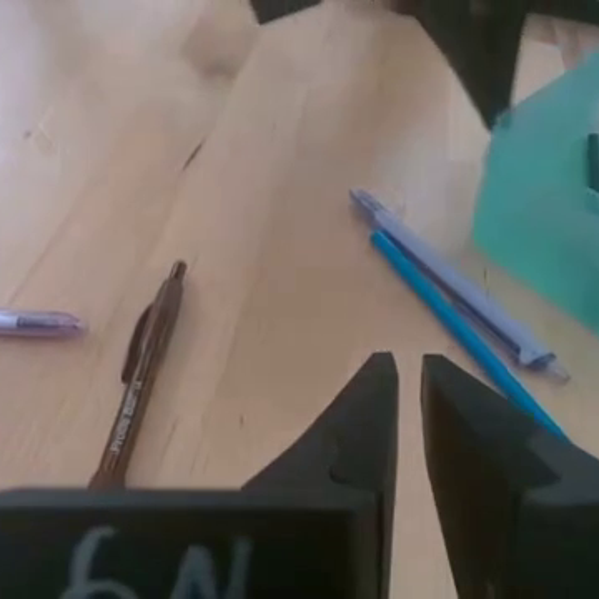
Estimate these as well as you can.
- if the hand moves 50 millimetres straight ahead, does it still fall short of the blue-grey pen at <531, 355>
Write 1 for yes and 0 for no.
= 1
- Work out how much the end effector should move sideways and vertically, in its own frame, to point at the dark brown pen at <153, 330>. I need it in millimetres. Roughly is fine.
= left 90, down 35
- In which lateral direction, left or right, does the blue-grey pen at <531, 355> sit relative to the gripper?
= right
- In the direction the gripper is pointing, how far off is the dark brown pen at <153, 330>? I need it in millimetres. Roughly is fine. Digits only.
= 108
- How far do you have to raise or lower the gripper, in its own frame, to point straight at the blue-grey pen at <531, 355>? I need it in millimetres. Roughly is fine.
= down 53
